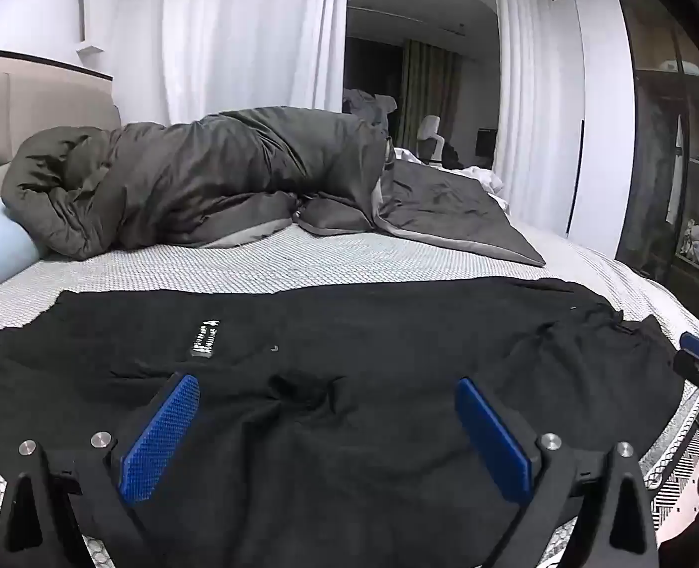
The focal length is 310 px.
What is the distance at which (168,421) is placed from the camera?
76 mm

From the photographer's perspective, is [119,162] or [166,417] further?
[119,162]

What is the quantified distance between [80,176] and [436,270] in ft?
3.019

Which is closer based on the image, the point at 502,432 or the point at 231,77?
the point at 502,432

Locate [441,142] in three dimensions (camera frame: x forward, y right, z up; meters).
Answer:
(3.100, 1.054, 1.588)

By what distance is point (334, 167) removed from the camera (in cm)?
77.6

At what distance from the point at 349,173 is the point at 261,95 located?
4.231 ft

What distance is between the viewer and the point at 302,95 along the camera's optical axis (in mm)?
1553

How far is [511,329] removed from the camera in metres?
0.336

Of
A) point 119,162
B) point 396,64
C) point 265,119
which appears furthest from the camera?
point 396,64

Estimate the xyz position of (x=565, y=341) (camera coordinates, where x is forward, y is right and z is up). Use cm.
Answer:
(29.7, 25.9, -6.6)

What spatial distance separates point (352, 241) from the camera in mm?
697

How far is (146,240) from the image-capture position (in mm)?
596

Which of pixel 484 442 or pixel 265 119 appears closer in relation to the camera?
pixel 484 442

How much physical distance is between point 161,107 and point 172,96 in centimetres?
12.6

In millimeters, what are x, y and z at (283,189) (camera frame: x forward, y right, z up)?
(774, -170, 252)

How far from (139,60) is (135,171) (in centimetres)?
158.0

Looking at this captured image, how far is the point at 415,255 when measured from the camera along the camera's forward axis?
2.107 ft

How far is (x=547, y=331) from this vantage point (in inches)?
12.72

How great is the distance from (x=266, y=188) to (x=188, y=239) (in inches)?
9.59

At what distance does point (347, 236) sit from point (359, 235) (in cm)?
3.3

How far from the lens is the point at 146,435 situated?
0.204 ft

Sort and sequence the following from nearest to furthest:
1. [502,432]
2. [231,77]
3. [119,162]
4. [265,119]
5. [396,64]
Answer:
[502,432], [119,162], [265,119], [231,77], [396,64]
